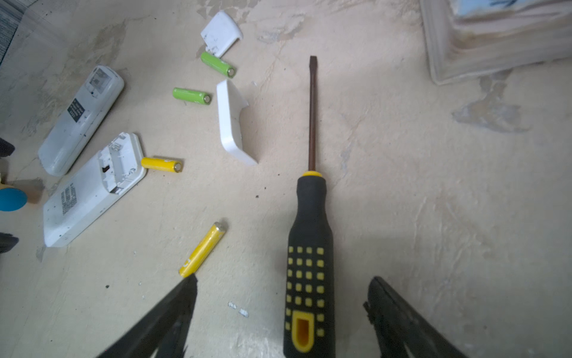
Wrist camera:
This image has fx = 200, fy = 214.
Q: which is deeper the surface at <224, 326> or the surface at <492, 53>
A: The surface at <224, 326>.
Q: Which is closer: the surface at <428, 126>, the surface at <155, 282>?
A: The surface at <428, 126>.
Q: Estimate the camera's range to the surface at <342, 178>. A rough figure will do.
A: 134 millimeters.
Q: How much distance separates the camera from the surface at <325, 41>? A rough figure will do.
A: 167 millimeters.
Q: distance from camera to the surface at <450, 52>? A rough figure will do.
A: 107 millimeters.
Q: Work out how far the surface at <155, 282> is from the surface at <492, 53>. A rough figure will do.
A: 259 millimeters.
